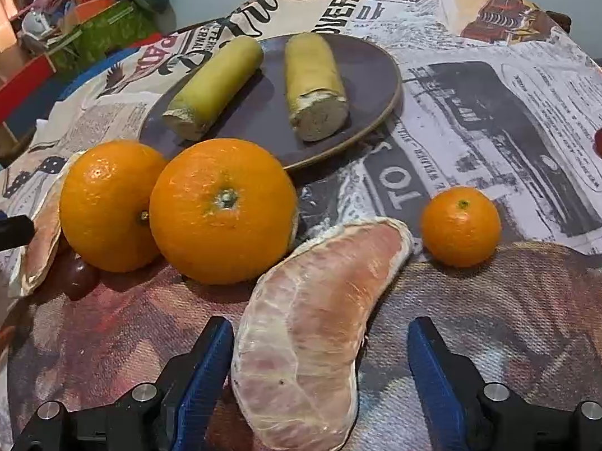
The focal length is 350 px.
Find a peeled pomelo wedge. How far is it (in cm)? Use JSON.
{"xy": [313, 334], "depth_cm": 11.3}
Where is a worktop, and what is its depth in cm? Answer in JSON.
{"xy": [526, 317], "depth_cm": 11.8}
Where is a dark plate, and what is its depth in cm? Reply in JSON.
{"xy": [375, 71], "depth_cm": 22.0}
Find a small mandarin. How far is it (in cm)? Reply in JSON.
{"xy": [462, 226], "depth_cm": 12.5}
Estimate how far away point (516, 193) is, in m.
0.16
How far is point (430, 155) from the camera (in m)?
0.18
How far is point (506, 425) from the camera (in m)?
0.06
